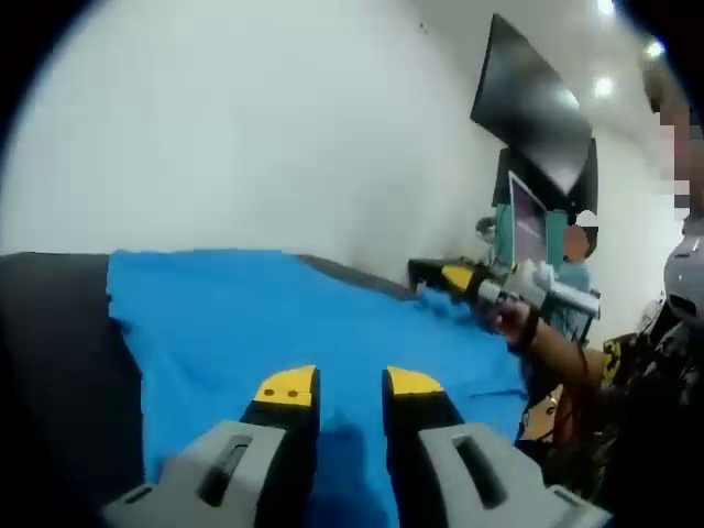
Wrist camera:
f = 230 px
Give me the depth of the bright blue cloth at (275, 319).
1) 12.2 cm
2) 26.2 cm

2

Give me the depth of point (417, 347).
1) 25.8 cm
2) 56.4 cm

1

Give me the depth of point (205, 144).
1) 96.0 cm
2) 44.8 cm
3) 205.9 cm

2

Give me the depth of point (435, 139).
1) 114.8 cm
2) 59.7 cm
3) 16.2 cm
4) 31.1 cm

1

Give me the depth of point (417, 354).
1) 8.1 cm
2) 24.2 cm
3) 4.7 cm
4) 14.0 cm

2

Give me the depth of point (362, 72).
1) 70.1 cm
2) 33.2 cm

1

